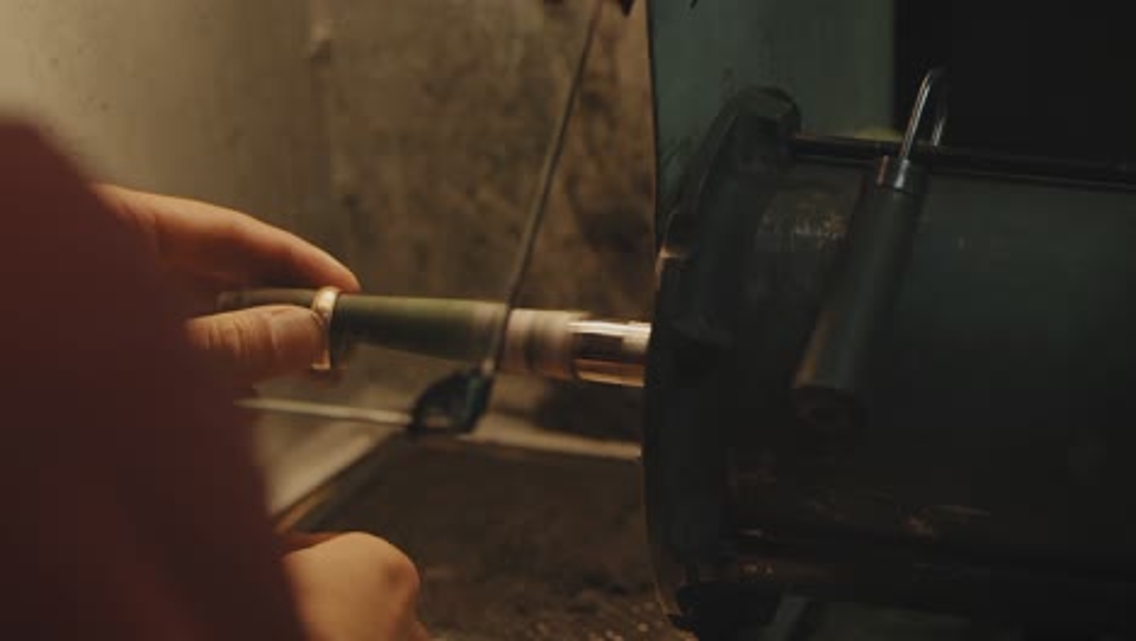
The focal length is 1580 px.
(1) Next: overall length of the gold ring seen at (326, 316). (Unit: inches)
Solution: Around 0.9 inches.
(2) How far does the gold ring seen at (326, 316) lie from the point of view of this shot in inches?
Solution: Around 16.5 inches.
